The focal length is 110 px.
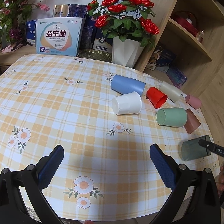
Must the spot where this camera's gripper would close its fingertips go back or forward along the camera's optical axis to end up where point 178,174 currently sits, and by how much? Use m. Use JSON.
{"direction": "back", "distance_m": 0.070}

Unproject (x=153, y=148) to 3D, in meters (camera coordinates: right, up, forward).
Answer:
(0.045, -0.040, 0.105)

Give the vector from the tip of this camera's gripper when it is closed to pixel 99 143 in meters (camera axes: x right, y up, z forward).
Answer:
(-0.021, -0.035, 0.106)

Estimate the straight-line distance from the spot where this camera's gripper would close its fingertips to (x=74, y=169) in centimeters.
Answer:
11.6

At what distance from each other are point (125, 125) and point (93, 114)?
93 millimetres

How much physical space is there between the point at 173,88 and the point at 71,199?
550 millimetres

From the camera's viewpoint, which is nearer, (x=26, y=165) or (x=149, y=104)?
(x=26, y=165)

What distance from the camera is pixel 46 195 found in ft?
0.41

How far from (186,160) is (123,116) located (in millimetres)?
266

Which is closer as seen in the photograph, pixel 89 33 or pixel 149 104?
pixel 149 104

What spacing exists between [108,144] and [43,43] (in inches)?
25.29

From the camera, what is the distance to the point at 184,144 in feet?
0.91

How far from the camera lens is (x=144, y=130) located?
301 millimetres

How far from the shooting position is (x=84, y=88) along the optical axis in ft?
1.10

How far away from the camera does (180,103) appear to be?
505 millimetres

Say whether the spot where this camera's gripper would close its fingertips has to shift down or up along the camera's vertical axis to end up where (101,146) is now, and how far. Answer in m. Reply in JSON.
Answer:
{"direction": "down", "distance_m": 0.042}

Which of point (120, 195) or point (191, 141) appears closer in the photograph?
point (120, 195)

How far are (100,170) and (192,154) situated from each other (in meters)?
0.28

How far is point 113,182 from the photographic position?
18.7 cm

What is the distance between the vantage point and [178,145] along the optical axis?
307 millimetres

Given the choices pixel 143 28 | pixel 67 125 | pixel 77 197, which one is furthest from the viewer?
pixel 143 28

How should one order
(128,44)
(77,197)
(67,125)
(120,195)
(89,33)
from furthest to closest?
(89,33) → (128,44) → (67,125) → (120,195) → (77,197)

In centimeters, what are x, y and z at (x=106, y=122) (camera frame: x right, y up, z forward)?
(-1.3, -2.8, 27.8)

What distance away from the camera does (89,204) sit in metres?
0.14

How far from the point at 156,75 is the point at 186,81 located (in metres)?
0.26

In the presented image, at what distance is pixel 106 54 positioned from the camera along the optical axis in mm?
640

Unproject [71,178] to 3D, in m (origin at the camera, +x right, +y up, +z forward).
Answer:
(-0.078, -0.131, 0.167)
